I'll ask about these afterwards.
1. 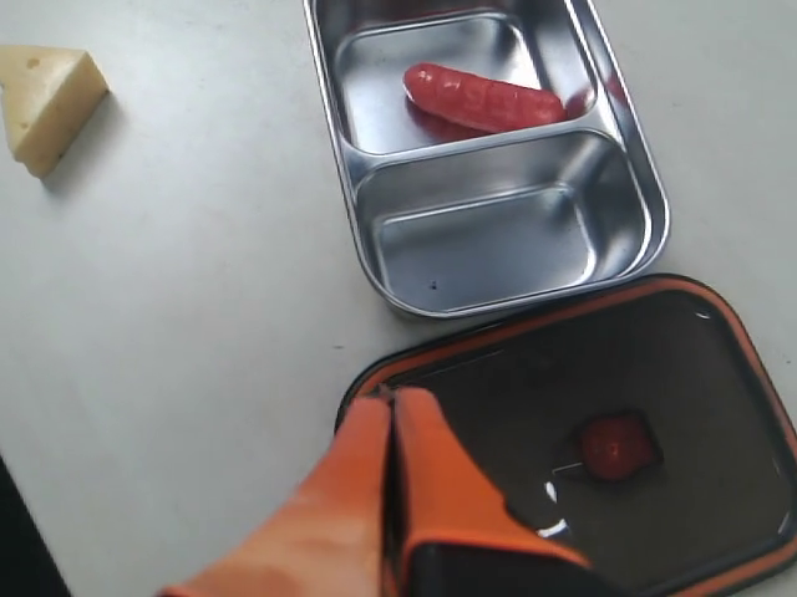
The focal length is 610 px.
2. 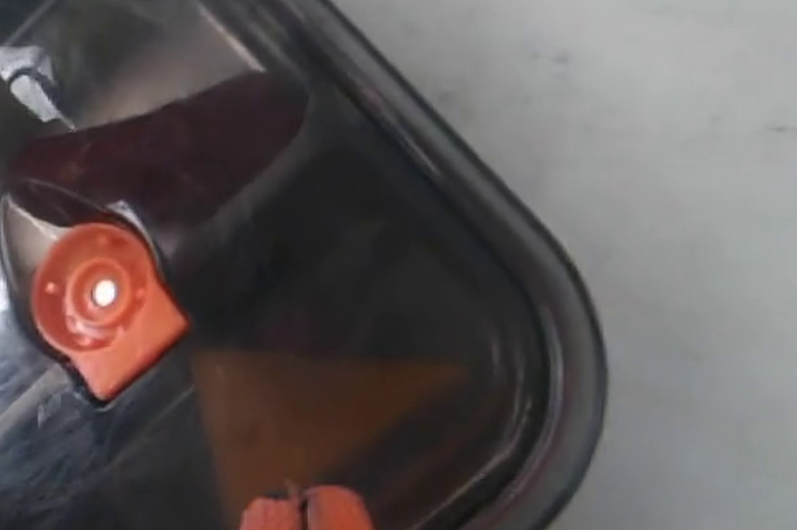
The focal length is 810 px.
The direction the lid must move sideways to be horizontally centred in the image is right.
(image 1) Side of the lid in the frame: right.
